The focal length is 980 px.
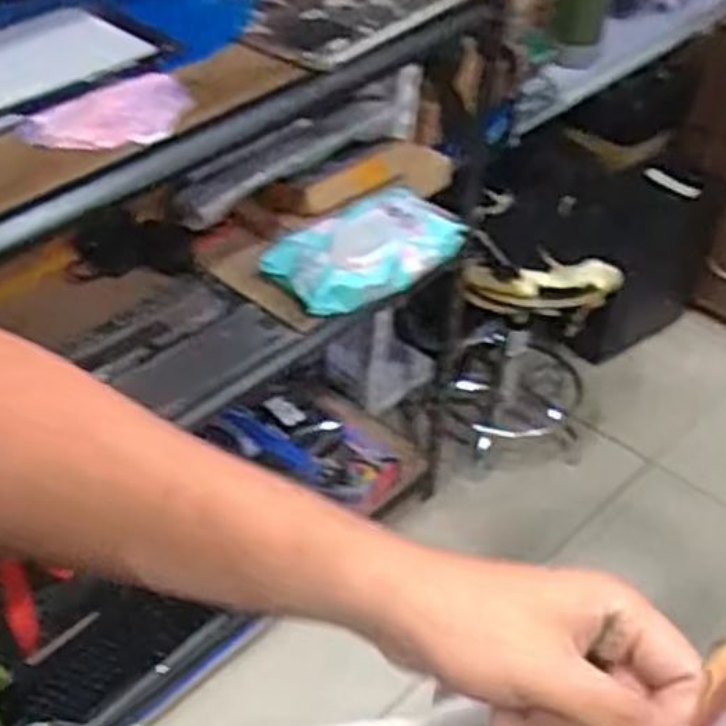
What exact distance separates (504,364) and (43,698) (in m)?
1.159

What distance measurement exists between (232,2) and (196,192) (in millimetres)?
318

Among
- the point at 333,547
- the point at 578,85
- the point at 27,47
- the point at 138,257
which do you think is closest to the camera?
the point at 333,547

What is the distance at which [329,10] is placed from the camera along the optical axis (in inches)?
49.10

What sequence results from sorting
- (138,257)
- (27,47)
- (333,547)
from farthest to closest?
(138,257), (27,47), (333,547)

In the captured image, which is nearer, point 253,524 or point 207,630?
point 253,524

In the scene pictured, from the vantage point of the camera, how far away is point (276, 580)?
388mm

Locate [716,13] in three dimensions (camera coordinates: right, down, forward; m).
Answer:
(0.735, -0.717, 2.222)

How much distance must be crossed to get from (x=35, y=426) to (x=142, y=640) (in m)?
1.225

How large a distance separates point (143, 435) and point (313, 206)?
1.113 meters

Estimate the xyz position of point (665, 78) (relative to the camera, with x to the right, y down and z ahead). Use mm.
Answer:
(612, -568, 2143)

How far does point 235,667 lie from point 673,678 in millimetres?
1296

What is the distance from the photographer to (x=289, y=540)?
1.256 ft

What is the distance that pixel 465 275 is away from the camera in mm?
1726

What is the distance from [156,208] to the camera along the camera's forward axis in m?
1.458

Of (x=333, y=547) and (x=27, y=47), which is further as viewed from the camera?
(x=27, y=47)

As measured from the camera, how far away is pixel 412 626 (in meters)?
0.366

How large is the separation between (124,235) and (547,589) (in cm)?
118.0

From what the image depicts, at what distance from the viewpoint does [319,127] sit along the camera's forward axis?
1.564 metres

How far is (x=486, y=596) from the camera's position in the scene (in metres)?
0.356

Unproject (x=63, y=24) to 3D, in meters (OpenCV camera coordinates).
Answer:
(-0.351, -0.387, 1.184)

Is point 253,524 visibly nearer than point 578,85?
Yes

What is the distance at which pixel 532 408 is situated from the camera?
6.982ft
